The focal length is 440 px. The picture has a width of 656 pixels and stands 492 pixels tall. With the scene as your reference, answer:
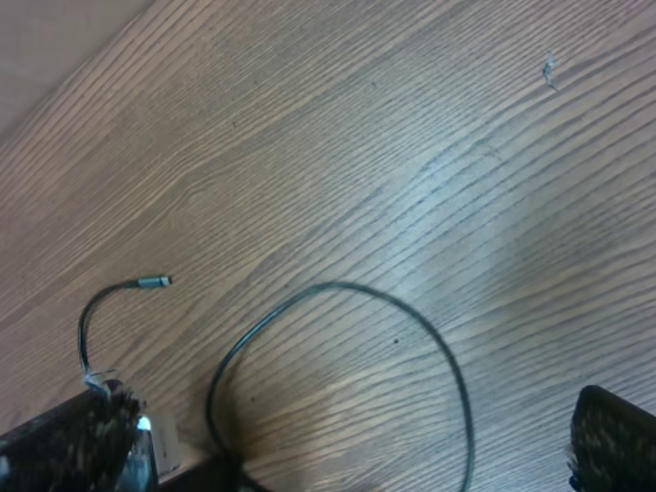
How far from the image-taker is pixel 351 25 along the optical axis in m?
0.35

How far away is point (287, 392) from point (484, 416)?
0.530 ft

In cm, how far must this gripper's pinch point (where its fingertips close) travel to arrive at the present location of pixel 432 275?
25.2

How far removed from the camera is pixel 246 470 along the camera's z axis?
39.9 centimetres

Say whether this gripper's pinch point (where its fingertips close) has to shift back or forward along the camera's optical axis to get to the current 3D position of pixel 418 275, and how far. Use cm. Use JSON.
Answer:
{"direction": "forward", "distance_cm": 24.4}

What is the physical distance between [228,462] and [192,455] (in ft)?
0.15

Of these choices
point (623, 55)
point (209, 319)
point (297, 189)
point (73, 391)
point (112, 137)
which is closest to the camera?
point (623, 55)

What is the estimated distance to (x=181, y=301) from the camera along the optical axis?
0.41 m

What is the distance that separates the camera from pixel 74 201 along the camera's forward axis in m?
0.45

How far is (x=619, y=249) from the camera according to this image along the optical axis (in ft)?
0.95

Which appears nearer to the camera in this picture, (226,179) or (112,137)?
(226,179)

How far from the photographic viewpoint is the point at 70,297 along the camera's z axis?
0.46 metres

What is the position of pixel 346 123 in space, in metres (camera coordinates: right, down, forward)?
(0.015, -0.098, 0.353)

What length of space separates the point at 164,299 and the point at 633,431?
0.40 meters

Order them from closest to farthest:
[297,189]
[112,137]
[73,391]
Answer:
[297,189] < [112,137] < [73,391]

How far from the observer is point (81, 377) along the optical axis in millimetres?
459

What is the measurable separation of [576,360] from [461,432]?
10.1cm

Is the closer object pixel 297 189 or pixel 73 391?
pixel 297 189

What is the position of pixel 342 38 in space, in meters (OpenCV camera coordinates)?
(0.012, -0.165, 0.351)

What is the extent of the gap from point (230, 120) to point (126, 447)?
335mm

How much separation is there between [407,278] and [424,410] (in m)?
0.10

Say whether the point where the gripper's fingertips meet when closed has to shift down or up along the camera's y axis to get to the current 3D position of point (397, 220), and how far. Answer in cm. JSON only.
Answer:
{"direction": "up", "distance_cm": 5.4}

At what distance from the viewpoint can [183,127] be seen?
1.331ft

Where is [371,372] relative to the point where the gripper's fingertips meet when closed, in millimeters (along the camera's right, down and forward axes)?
(28, 67, 260)

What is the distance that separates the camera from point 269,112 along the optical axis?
37.6 centimetres

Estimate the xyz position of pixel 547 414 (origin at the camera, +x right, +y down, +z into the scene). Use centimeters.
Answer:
(16.0, 12.3, 31.1)

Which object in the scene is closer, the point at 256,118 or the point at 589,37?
the point at 589,37
